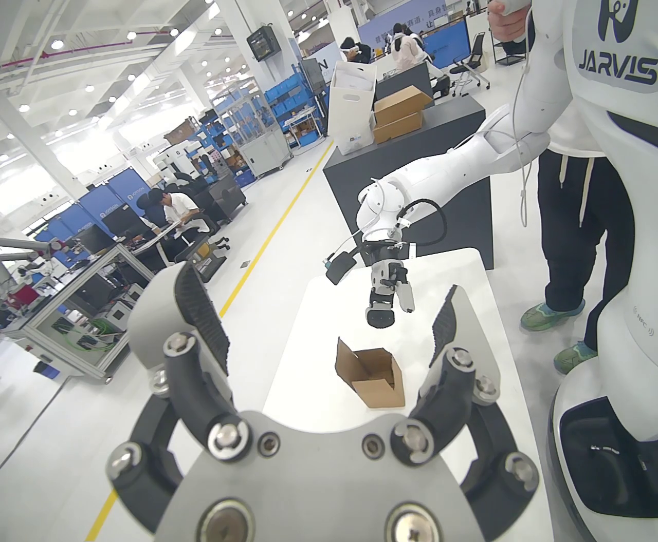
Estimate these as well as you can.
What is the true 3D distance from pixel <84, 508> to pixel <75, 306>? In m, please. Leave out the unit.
2.102

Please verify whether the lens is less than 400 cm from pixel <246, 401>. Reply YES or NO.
YES.

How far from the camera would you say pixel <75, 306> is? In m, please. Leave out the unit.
2.626

